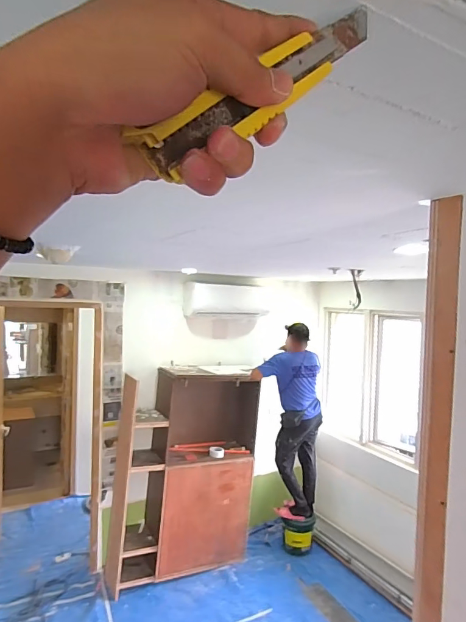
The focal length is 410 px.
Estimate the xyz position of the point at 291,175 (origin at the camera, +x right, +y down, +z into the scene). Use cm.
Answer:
(36.4, -84.4, 255.6)

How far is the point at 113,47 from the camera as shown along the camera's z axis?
148 millimetres

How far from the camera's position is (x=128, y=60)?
15.0cm

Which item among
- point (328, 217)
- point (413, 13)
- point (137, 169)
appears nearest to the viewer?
point (137, 169)

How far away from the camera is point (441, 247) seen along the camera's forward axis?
683 mm

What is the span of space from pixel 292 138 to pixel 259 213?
581 millimetres

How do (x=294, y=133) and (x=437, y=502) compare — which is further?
(x=294, y=133)

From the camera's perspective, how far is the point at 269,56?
8.73 inches

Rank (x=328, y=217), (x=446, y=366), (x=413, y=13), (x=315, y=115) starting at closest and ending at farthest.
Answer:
(x=413, y=13) < (x=446, y=366) < (x=315, y=115) < (x=328, y=217)

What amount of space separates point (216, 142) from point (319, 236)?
266.8 cm

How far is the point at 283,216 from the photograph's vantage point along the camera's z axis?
9.120 ft

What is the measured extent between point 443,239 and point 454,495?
41.4cm

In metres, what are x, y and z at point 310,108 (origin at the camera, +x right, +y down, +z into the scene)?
(0.421, -1.101, 2.236)

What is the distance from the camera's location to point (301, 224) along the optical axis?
2.76 m

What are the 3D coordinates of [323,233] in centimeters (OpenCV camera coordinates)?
(60.0, -51.2, 272.1)

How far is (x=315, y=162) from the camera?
2.43 meters

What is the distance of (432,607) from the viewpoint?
695 mm

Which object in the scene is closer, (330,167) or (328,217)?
(330,167)

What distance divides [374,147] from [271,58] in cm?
219.8

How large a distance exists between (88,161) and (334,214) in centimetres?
257.0

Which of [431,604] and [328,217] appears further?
[328,217]

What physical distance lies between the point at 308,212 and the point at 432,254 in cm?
204.8

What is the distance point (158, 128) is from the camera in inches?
7.47
